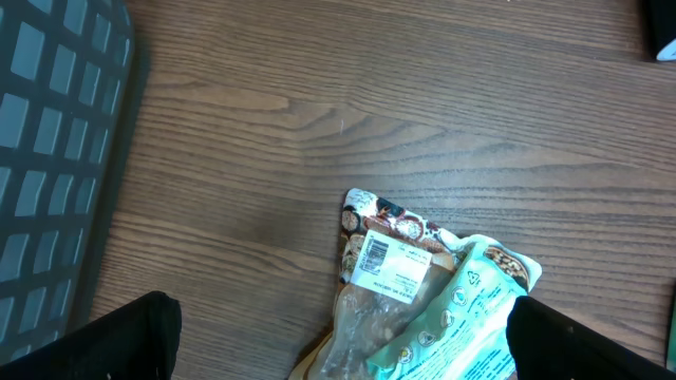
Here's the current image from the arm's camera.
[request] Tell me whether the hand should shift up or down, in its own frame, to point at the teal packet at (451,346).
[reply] down
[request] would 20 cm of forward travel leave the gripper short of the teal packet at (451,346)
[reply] no
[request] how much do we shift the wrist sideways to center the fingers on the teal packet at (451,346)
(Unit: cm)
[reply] right by 7.3
